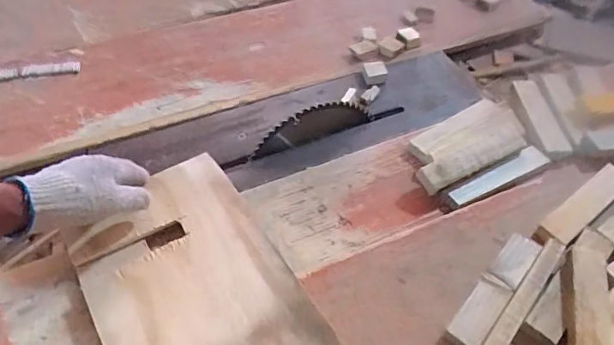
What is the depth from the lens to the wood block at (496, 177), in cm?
62.4
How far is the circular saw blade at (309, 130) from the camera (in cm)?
67.9
